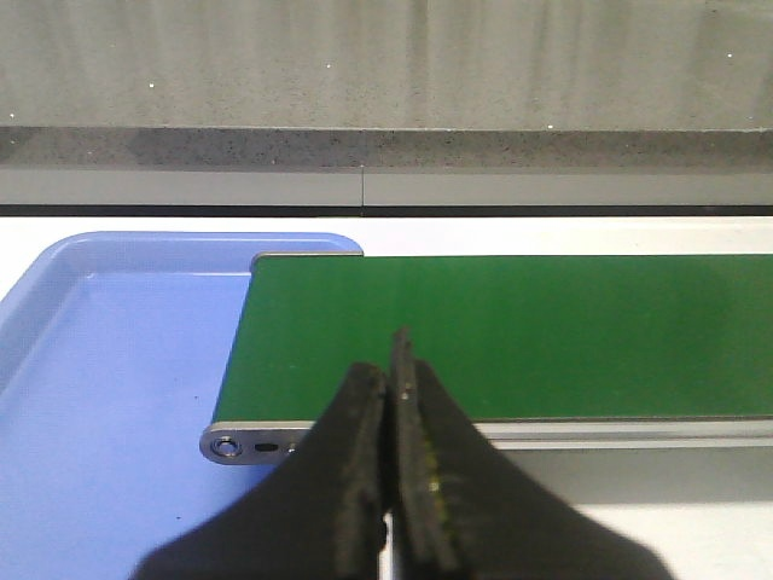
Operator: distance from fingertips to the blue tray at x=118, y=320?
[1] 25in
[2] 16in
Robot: [2] 16in
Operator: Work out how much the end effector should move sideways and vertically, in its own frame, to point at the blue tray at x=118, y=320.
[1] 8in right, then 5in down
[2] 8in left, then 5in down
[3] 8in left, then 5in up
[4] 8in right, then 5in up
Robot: [2] 8in left, then 5in down
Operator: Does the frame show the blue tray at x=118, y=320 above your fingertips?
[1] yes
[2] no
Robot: [1] yes
